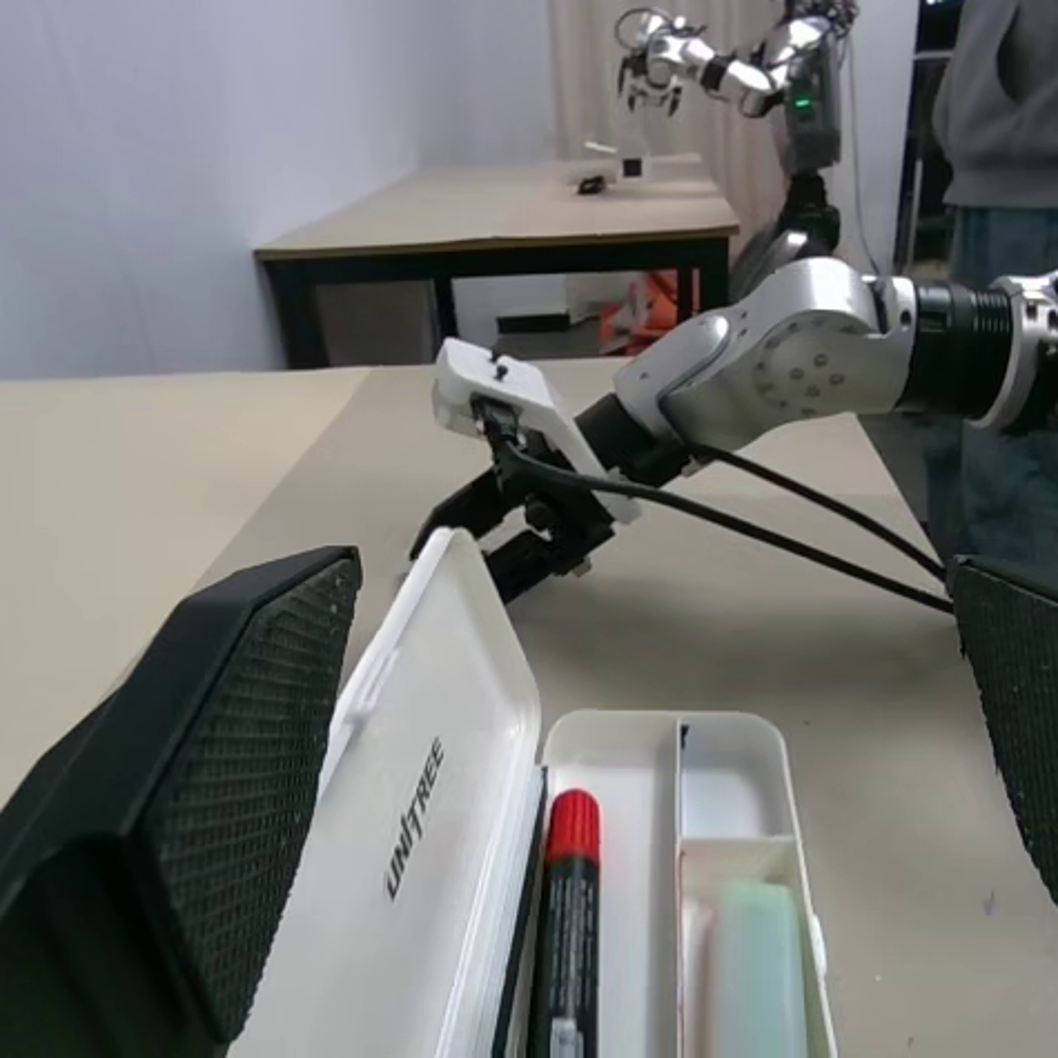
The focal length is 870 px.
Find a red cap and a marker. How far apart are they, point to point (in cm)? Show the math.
Red cap: pixel (575, 834), depth ~ 27.6 cm
Marker: pixel (564, 974), depth ~ 23.2 cm
Offset in the image plane ~ 2.3 cm
Depth offset = 27.6 - 23.2 = 4.4 cm
Distance = sqrt(offset in the image plane**2 + depth offset**2) = sqrt(2.3**2 + 4.4**2) = 5.0 cm
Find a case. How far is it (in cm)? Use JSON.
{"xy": [402, 947], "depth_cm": 20.9}
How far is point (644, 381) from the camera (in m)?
0.385
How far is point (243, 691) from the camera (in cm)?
7.0
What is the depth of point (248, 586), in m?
0.079
